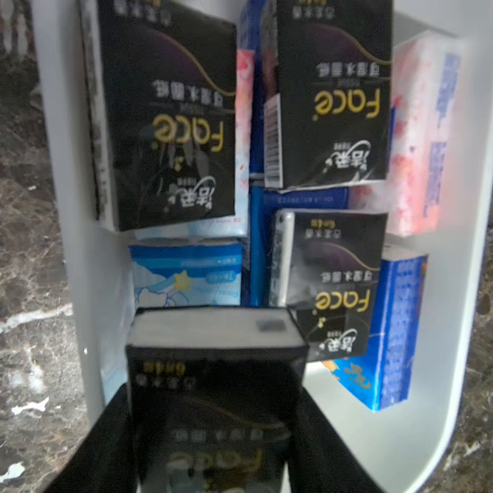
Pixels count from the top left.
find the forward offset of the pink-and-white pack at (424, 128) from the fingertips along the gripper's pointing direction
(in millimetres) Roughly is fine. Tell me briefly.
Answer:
60 mm in the pointing direction.
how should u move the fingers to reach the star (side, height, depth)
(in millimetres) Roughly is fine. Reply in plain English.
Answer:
16 mm left, 16 mm up and 41 mm forward in the hand's frame.
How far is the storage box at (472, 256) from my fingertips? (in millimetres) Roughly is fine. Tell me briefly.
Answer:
121 mm in a straight line.
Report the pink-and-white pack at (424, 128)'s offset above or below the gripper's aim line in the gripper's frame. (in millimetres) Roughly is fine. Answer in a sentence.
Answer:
The pink-and-white pack at (424, 128) is 75 mm up.
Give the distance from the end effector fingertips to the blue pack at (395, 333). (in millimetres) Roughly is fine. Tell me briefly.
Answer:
92 mm.
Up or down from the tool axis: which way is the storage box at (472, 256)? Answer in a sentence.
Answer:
In the gripper's own frame, the vertical direction toward the storage box at (472, 256) is up.
